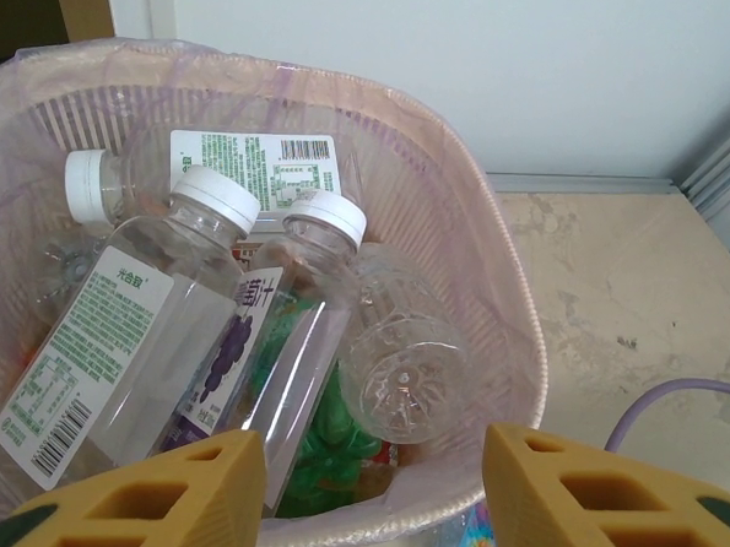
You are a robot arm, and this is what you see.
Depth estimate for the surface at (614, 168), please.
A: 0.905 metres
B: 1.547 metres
A: 0.905 metres
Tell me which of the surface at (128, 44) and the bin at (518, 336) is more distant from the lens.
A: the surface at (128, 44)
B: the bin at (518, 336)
A: the surface at (128, 44)
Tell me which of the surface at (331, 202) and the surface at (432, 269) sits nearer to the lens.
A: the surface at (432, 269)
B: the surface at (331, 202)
B: the surface at (331, 202)
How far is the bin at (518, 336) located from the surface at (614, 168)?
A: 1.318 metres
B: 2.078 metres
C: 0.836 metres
C: 0.836 metres
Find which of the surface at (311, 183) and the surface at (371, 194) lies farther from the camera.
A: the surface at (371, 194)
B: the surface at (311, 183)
A: the surface at (371, 194)
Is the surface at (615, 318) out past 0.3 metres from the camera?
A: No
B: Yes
B: Yes
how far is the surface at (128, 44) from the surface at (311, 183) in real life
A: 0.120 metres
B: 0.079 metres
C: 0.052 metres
A: 0.120 metres
